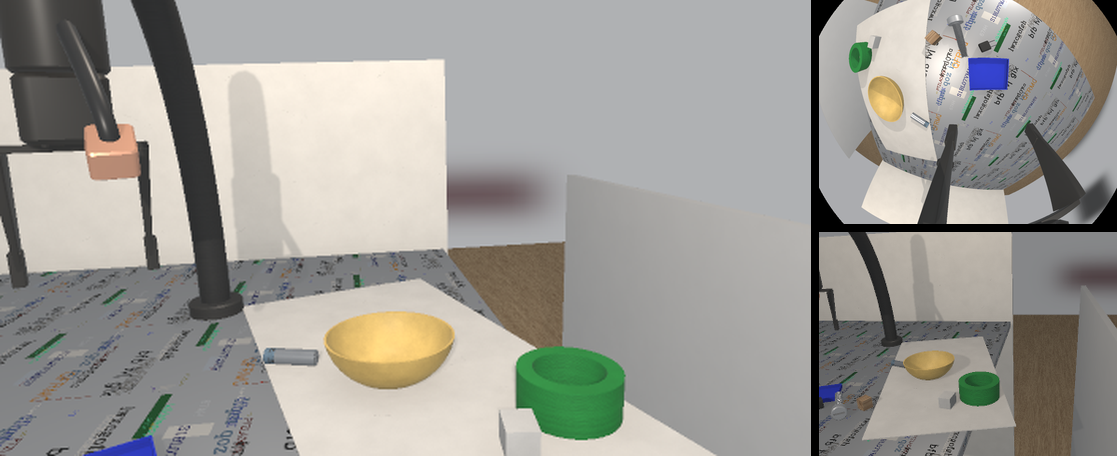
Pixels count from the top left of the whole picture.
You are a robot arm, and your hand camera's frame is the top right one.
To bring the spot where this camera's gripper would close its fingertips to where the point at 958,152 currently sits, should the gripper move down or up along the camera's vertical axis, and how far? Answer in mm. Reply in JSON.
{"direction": "down", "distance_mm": 159}

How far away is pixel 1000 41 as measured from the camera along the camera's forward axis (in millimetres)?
219

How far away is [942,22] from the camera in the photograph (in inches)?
7.62

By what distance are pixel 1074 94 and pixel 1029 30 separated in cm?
33.9

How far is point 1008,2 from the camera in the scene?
15.2 cm

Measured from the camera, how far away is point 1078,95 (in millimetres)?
277

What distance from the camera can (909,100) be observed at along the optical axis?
309mm

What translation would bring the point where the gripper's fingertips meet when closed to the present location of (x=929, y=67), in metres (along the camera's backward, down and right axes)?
(-0.130, -0.146, -0.140)

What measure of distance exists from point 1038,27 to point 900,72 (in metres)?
0.437

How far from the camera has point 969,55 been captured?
0.243 metres

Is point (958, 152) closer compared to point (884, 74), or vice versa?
point (884, 74)

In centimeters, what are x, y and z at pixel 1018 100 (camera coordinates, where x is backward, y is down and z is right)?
(-30.7, -3.7, 16.2)

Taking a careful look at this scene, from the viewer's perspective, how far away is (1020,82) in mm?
276

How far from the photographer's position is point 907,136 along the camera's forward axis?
39.8 cm

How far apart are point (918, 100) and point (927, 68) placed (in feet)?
0.363

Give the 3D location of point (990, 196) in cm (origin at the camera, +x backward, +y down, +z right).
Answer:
(-69.6, 74.6, 19.6)

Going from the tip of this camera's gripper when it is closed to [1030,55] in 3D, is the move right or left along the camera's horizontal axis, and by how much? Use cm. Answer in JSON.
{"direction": "right", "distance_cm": 14.5}

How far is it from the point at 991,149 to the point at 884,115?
1.498 feet

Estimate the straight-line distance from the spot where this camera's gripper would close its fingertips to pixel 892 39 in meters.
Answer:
0.362

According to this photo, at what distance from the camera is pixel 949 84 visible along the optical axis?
11.22 inches

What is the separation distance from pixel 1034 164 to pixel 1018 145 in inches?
12.54

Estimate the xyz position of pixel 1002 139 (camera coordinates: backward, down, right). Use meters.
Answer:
(-0.396, 0.112, 0.140)

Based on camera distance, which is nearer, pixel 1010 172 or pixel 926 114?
pixel 926 114

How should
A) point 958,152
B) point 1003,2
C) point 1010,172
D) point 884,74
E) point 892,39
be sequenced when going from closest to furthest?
point 1003,2 < point 892,39 < point 884,74 < point 958,152 < point 1010,172

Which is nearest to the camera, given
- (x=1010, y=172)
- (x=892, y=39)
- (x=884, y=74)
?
(x=892, y=39)

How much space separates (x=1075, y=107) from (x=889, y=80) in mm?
746

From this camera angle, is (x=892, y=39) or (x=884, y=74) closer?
(x=892, y=39)
